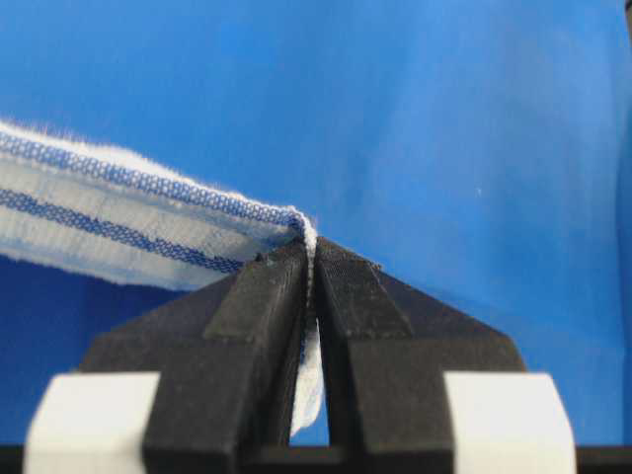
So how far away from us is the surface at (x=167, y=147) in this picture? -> 10.7 inches from the camera.
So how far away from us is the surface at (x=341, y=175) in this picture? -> 12.2 inches from the camera.
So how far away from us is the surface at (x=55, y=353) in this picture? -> 8.5 inches from the camera.
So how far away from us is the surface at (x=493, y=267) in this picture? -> 13.4 inches from the camera.
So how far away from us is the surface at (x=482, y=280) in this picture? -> 13.1 inches from the camera.
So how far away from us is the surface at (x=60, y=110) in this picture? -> 10.0 inches from the camera.
